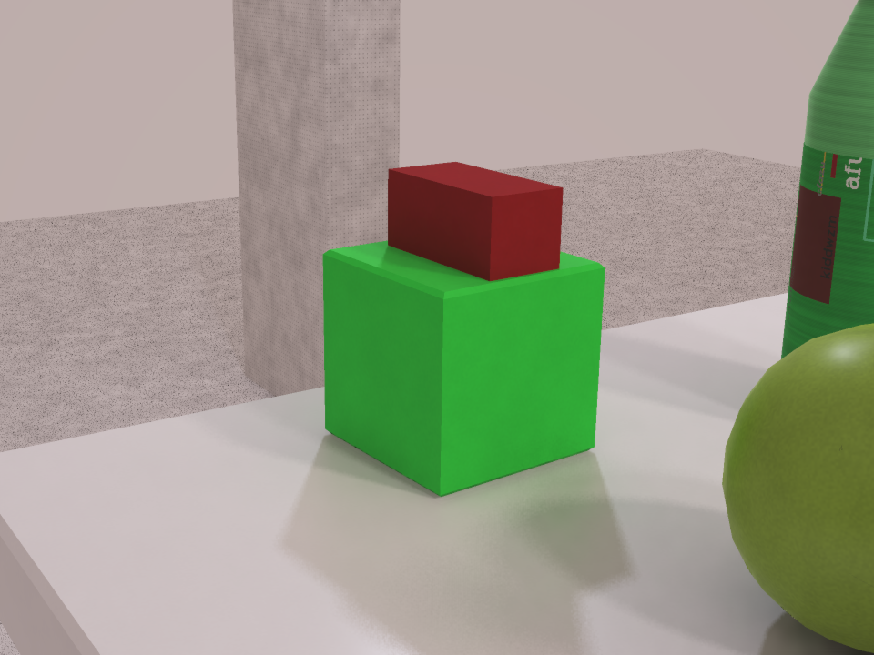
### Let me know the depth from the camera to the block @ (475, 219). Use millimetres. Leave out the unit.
283

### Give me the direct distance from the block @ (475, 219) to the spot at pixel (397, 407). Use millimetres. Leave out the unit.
49

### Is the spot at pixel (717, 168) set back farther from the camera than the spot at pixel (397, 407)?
yes

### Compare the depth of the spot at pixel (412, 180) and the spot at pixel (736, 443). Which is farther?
spot at pixel (412, 180)

